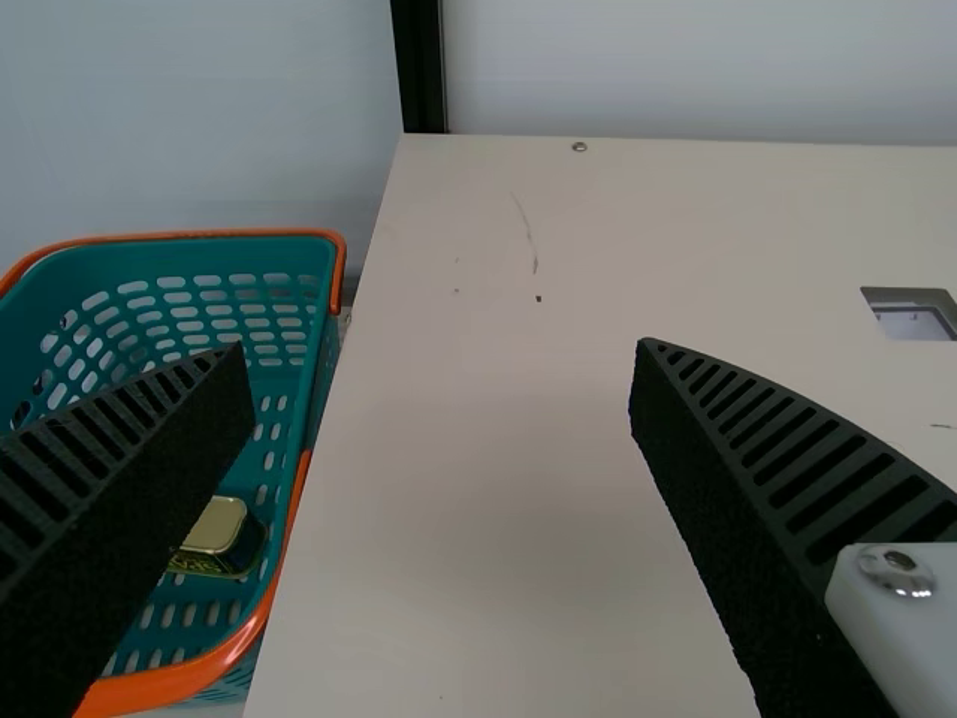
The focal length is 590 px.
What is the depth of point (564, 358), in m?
0.374
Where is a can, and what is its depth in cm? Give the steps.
Location: (226, 530)
Opposite edges: (203, 574), (248, 509)
Size in the image = √((248 - 203)² + (574 - 509)²) = 79 px
Actual size ≈ 6.9 cm
Distance = focal length × actual size / size in the image = 590 × 6.9 / 79 = 51.5 cm
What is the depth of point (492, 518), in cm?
30.2
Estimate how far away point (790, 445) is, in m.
0.087
